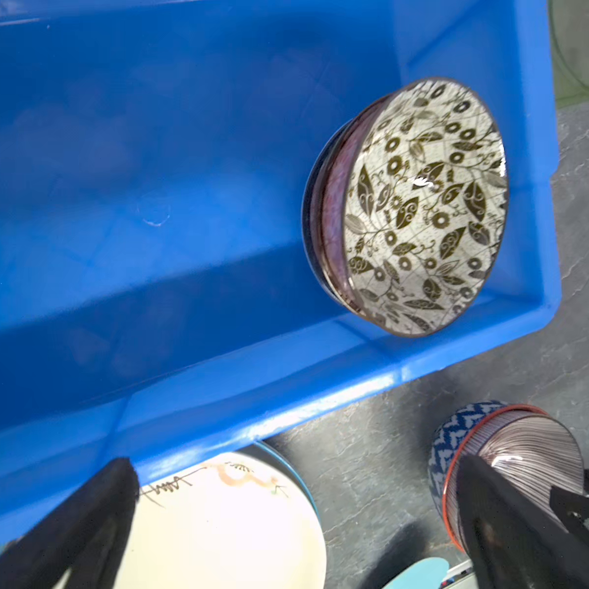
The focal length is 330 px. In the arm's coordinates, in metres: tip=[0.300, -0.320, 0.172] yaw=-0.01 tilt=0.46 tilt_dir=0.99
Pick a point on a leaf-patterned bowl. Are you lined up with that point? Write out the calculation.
Leaf-patterned bowl: pixel (423, 204)
Spot straight below the gripper: (232, 346)
Offset right in the picture ≈ 0.119 m
Offset up in the picture ≈ 0.091 m
Picture right, in the arm's axes = (cos(yaw), sin(yaw)) = (cos(-0.01), sin(-0.01)) = (1.000, -0.010)
Picture up, in the arm's axes = (-sin(yaw), cos(yaw)) = (0.010, 1.000)
Move = offset right · picture right + offset up · picture up = 0.119 · (1.000, -0.010) + 0.091 · (0.010, 1.000) = (0.120, 0.090) m
Goal = tip + move = (0.300, -0.320) + (0.120, 0.090) = (0.420, -0.230) m
Length of the move = √(0.120² + 0.090²) = 0.150 m
Lined up (within 0.02 m)? 0.150 ≥ 0.02, so no
